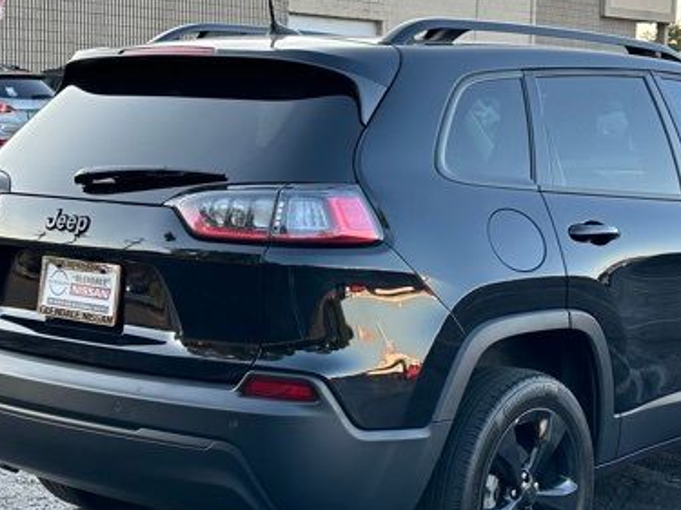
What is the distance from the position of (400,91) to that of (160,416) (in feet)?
3.85

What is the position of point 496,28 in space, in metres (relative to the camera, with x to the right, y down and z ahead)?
(0.54, -0.79, 4.96)

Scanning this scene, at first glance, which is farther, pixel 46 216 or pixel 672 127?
pixel 672 127

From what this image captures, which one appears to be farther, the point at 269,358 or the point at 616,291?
the point at 616,291

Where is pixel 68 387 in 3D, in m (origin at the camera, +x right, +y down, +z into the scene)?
(-0.77, 0.37, 4.05)

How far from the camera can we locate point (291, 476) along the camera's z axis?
3783 millimetres

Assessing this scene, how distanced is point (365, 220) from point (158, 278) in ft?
1.96

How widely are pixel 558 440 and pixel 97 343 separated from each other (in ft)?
4.79

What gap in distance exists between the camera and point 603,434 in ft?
15.4

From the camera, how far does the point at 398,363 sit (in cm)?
389

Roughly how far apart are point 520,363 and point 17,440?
1.58 metres

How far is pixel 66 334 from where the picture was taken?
4159 millimetres

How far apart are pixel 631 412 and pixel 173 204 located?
1780mm

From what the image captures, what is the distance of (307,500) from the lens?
12.5ft

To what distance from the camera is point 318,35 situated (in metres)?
4.83

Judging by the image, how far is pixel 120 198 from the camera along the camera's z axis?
4118 mm

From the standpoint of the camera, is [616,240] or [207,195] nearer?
[207,195]

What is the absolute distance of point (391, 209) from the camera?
3.95 meters

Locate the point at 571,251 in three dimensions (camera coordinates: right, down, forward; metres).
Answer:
(0.72, -0.01, 4.46)

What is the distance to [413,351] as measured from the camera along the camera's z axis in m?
3.92

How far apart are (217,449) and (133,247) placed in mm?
627
